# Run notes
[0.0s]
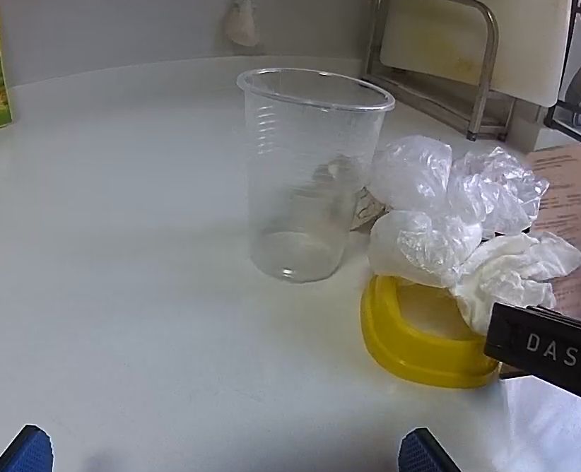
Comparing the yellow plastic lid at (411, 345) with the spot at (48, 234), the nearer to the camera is the yellow plastic lid at (411, 345).
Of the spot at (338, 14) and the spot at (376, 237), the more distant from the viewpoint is the spot at (338, 14).
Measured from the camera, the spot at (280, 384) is 16.5 cm away.
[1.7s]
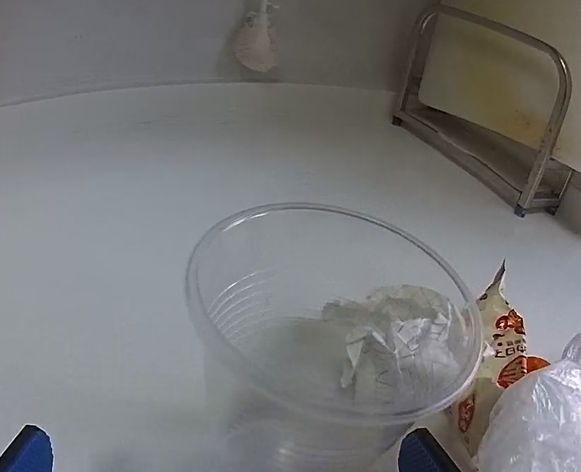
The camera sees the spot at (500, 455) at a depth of 10.1 cm.
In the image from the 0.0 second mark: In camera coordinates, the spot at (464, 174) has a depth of 20.2 cm.
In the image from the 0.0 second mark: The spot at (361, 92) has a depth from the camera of 20.3 cm.
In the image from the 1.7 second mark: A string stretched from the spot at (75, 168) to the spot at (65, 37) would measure 13.5 cm.
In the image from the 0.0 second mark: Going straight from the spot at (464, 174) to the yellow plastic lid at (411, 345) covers 8.9 cm.
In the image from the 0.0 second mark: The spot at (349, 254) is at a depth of 24.7 cm.
